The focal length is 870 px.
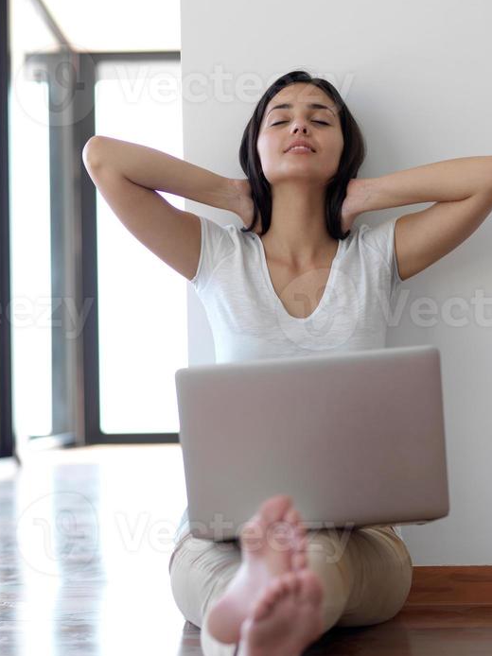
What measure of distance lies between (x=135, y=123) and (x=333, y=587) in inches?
197

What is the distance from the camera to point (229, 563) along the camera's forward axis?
1.48 meters

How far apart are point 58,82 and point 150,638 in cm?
505

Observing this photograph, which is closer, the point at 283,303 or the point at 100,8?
the point at 283,303

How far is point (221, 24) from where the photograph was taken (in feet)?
6.45

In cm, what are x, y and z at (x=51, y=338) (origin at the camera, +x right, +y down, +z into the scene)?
(-128, 7, 580)

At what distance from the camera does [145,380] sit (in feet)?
19.9

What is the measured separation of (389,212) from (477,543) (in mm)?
762

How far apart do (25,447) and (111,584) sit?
3084 mm

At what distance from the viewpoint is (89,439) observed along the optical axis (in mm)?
6237

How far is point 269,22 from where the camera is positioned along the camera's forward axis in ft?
6.43

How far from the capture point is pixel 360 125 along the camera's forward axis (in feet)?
6.45

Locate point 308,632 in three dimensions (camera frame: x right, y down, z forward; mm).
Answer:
(79, 381, 1093)

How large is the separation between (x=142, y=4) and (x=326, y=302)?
4.16 meters

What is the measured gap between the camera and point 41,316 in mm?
5629

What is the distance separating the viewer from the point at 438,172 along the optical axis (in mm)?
1760

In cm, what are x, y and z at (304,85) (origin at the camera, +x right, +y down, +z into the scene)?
(12, -52, 187)

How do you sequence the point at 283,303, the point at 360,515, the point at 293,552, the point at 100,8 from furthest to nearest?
the point at 100,8 > the point at 283,303 > the point at 360,515 > the point at 293,552

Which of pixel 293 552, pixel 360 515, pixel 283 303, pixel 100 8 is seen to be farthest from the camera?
pixel 100 8

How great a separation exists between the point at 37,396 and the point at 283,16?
12.6ft

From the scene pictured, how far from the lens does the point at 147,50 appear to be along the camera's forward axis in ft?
20.3

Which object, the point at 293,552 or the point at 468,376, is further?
the point at 468,376

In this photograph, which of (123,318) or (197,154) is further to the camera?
(123,318)
